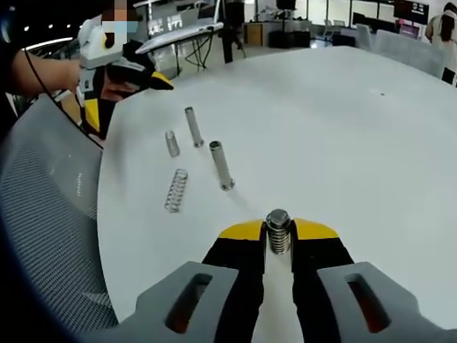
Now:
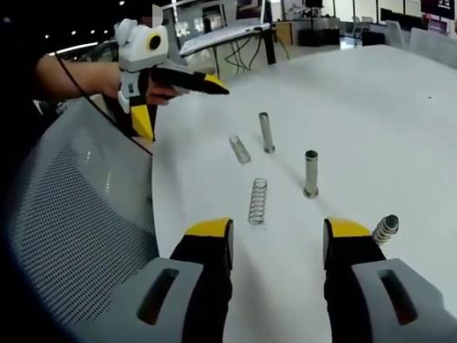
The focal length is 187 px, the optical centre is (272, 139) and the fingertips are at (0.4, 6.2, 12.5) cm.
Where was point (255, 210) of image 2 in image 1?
[172, 198]
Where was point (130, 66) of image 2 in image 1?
[88, 64]
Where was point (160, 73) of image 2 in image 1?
[114, 70]
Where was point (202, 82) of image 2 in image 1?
[150, 78]
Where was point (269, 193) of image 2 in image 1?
[188, 184]
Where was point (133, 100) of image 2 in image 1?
[87, 94]
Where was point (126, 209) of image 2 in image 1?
[75, 196]
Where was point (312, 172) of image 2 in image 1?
[219, 162]
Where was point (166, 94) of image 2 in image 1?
[121, 90]
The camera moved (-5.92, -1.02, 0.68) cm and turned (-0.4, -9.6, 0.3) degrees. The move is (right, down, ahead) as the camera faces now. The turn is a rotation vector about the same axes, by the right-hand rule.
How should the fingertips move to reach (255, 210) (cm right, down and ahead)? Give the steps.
Match in image 1: (172, 198)
Lens distortion: too large to triangulate
Depth by eye ≈ 19.1 cm
Right of the camera ≈ -1.8 cm
Down from the camera ≈ 7.7 cm
Offset = (right, down, depth) − fingertips = (-1.8, 7.7, 19.1) − (0.4, 6.2, 12.5) = (-2.2, 1.5, 6.6) cm
Between the fingers? no
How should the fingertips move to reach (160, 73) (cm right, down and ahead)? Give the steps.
Match in image 1: (114, 70)
Lens distortion: too large to triangulate
Depth by eye ≈ 22.0 cm
Right of the camera ≈ -15.9 cm
Down from the camera ≈ -9.4 cm
Offset = (right, down, depth) − fingertips = (-15.9, -9.4, 22.0) − (0.4, 6.2, 12.5) = (-16.3, -15.6, 9.5) cm
Between the fingers? no
